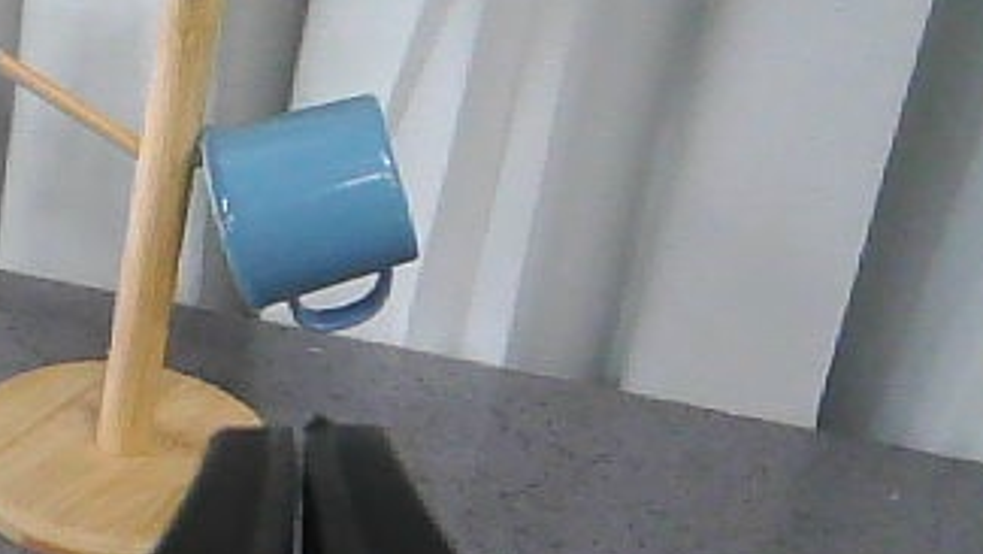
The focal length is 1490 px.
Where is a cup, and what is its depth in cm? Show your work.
Position in the image: (306, 186)
Opposite edges: (222, 241), (408, 198)
Size in the image = sqrt((408 - 222)**2 + (241 - 198)**2) = 191 px
Actual size ~ 6.9 cm
Distance from the camera = focal length * actual size / size in the image = 1490 * 6.9 / 191 = 53.8 cm
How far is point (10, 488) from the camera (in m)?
0.56
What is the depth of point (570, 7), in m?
0.67
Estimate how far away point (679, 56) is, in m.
0.69
